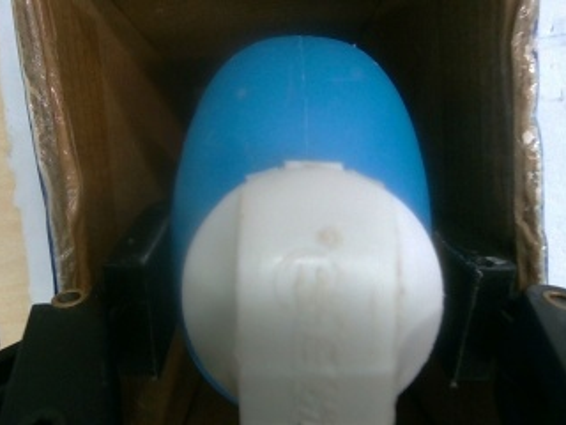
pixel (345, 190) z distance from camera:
62 millimeters
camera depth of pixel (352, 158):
68 millimeters
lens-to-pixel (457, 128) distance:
94 millimeters
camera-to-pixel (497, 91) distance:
82 millimeters
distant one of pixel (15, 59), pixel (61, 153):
pixel (15, 59)
